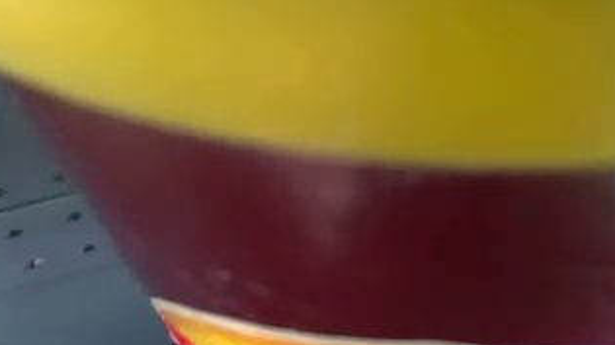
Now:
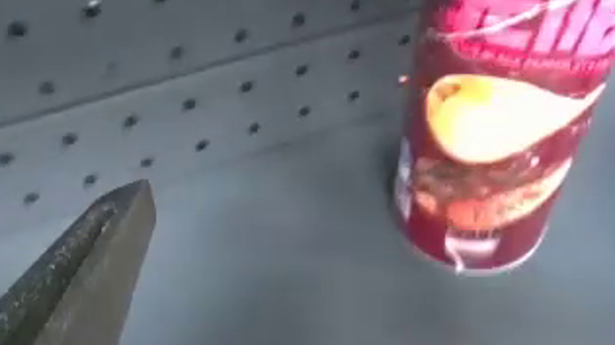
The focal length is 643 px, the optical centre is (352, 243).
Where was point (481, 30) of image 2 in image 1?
moved
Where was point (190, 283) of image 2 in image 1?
out of view
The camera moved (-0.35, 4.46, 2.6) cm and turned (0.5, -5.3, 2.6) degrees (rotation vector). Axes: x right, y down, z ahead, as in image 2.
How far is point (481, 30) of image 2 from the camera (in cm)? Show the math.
Match in image 1: it moved, so can't triangulate
Depth ≈ 17.3 cm
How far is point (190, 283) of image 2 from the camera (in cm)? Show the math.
Match in image 1: out of view, so can't triangulate
Depth ≈ 25.8 cm
